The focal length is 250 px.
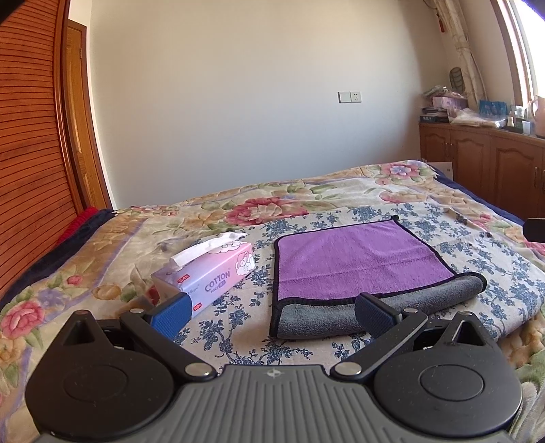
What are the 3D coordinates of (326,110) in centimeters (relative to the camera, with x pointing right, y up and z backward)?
(35.9, 87.5, -159.7)

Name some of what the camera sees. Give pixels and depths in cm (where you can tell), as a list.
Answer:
- floral bedspread [341, 191]: 89.4 cm
- purple towel [361, 262]: 40.4 cm
- pink tissue box [208, 274]: 35.5 cm
- grey underside [341, 312]: 28.8 cm
- slatted headboard [27, 153]

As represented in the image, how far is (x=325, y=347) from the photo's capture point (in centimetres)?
26.1

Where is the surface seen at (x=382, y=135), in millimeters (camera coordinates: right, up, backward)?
(806, 752, -1676)

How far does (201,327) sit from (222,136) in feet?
5.128

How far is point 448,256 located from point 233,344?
385mm

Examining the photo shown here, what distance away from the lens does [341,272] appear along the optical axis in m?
0.389

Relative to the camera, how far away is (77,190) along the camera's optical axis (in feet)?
2.458

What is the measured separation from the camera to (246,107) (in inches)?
61.43

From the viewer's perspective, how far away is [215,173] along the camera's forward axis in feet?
5.680

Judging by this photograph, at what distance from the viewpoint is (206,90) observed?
1.488 metres

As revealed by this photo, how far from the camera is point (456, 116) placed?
4.030 feet

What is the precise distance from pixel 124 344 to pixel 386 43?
217.6 centimetres

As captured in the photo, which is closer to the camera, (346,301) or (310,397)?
(310,397)

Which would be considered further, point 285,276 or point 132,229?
point 132,229

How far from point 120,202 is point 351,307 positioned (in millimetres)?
2013

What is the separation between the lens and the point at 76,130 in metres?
1.255

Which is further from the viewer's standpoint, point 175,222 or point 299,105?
point 299,105
